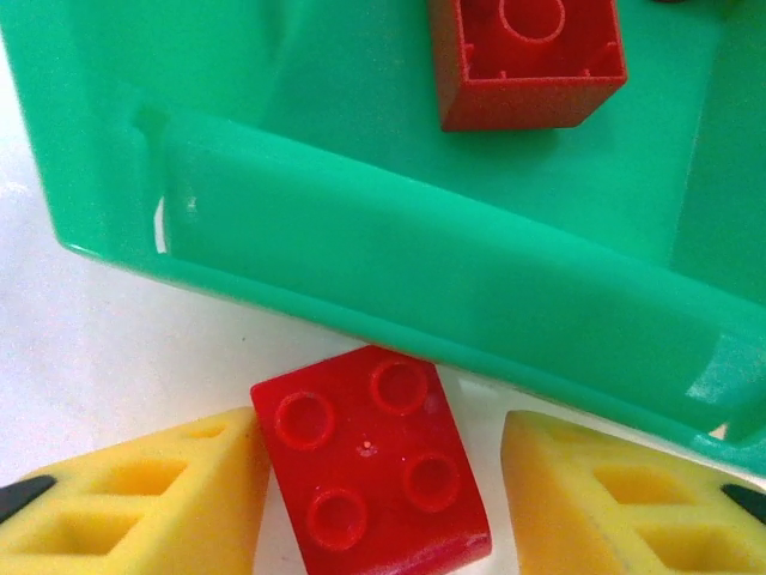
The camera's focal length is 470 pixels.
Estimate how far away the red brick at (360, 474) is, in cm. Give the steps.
Physical size ≈ 3.1 cm
Edge pixels: (284, 500), (461, 441)
Size in pixels = √((461 - 284)² + (500 - 441)²) = 187 px
Depth = focal length × physical size / size in pixels = 470 × 3.1 / 187 = 7.8 cm
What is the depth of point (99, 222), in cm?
6.3
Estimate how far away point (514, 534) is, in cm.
8.8
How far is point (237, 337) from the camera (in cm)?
9.7
